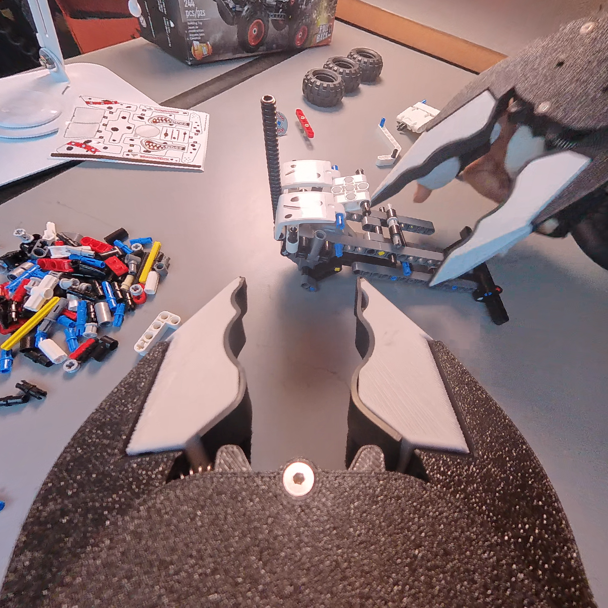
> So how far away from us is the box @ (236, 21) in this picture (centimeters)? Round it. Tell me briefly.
The box @ (236, 21) sits about 37 centimetres away.
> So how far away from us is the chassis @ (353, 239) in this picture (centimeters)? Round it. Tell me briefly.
The chassis @ (353, 239) sits about 18 centimetres away.
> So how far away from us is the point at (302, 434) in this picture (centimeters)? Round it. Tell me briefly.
The point at (302, 434) sits about 16 centimetres away.
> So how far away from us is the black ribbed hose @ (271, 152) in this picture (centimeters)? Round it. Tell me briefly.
The black ribbed hose @ (271, 152) sits about 14 centimetres away.
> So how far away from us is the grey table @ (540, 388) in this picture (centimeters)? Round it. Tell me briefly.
The grey table @ (540, 388) sits about 20 centimetres away.
